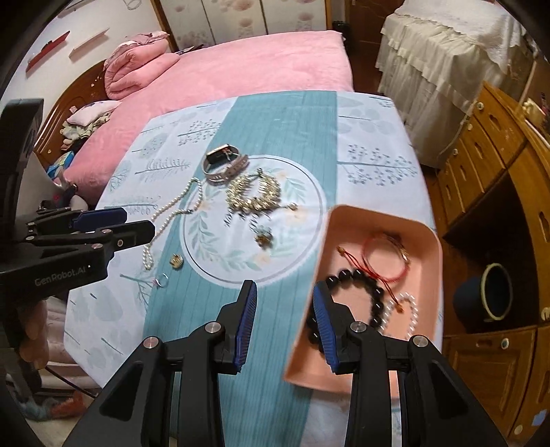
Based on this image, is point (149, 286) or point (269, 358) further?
point (149, 286)

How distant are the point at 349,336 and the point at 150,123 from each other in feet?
2.215

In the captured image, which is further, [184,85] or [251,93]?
[184,85]

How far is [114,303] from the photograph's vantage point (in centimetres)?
24.5

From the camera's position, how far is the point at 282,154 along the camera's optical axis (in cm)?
31.3

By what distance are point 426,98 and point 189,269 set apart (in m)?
1.260

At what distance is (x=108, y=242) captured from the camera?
101 millimetres

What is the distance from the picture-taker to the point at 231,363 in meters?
0.058

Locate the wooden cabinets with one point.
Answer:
(481, 171)

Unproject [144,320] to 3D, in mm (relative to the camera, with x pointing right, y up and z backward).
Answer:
(-194, -117, -230)

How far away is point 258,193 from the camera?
0.288 m

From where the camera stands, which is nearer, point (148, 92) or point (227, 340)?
point (227, 340)

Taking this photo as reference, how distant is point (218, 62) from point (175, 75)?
0.380 meters

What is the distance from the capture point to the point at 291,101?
382 mm

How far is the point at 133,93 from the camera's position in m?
1.115

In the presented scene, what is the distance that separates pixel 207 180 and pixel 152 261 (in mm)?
152

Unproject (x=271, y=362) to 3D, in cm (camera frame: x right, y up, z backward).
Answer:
(-1.3, -13.4, -19.6)

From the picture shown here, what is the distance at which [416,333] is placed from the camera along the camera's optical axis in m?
0.177
